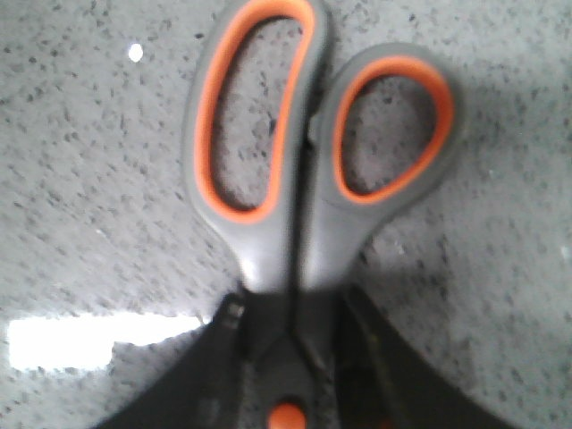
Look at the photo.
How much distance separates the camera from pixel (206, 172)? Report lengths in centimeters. approximately 11.8 centimeters
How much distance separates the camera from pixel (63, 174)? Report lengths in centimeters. approximately 13.0 centimeters
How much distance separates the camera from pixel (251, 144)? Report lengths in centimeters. approximately 12.9 centimeters
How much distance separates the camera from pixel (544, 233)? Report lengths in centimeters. approximately 12.9 centimeters
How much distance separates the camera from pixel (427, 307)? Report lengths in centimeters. approximately 12.7 centimeters
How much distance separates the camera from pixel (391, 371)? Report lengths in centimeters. approximately 7.8 centimeters
